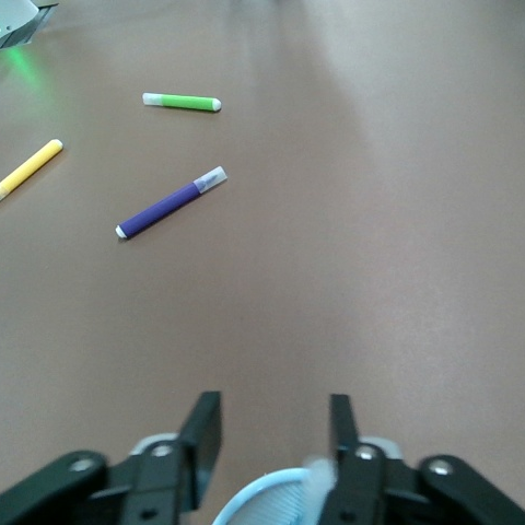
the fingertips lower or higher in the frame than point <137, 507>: higher
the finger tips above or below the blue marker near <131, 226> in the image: below
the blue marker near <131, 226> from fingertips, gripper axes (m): left: 0.169, up: 0.066 and forward: 0.291
